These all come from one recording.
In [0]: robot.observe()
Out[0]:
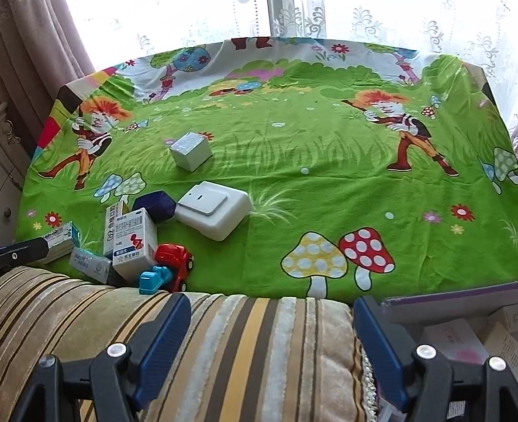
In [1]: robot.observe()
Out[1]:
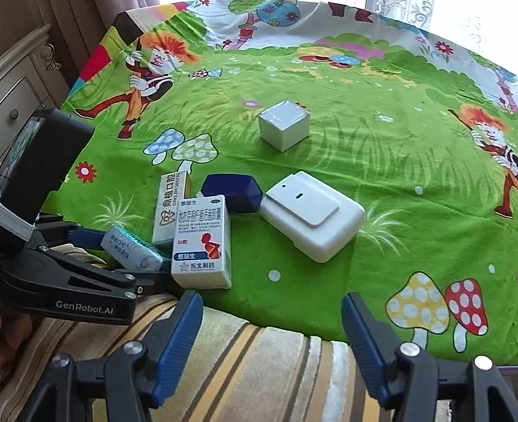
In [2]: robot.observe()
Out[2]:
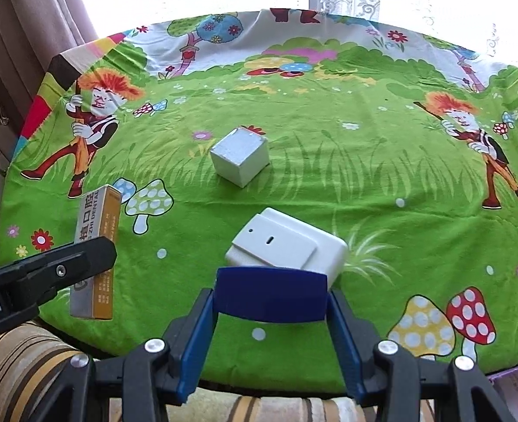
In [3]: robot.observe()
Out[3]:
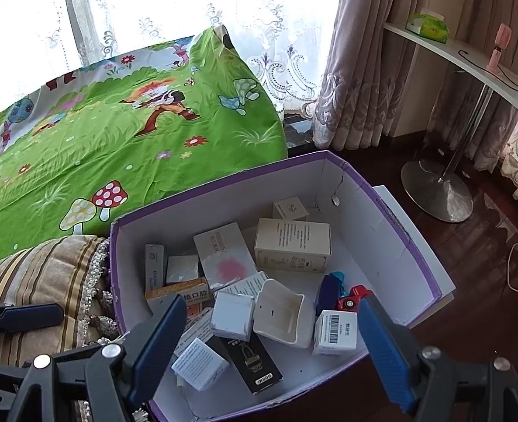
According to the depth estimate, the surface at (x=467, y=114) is 1040 mm from the camera.
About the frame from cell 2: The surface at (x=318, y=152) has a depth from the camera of 285 mm.
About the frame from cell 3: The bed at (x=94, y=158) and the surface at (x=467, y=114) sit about 1579 mm from each other.
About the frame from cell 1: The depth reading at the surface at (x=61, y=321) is 137 mm.
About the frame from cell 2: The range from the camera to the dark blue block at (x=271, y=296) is 105 mm.
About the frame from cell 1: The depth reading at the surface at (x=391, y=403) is 56 mm.
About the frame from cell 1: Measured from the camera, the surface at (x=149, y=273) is 179 mm away.
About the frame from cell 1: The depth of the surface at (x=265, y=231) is 241 mm.
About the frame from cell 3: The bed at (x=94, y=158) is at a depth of 387 mm.
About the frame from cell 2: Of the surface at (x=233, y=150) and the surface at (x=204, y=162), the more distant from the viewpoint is the surface at (x=204, y=162).
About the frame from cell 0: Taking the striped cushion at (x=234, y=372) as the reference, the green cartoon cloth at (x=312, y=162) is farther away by 216 mm.
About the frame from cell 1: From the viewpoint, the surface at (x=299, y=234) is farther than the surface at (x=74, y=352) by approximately 95 mm.
